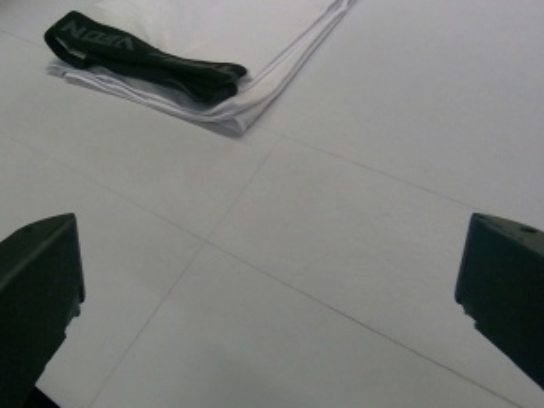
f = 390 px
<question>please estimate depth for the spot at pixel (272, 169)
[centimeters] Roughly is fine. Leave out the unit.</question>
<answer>25</answer>
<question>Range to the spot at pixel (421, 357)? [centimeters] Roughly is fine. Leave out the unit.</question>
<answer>19</answer>
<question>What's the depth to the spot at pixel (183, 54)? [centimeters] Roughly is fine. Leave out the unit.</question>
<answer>32</answer>
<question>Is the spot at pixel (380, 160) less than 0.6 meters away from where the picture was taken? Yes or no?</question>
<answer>yes</answer>
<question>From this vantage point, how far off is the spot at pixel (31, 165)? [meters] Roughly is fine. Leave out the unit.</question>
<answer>0.26</answer>
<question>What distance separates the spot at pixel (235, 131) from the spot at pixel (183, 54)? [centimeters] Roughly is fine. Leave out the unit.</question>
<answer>10</answer>
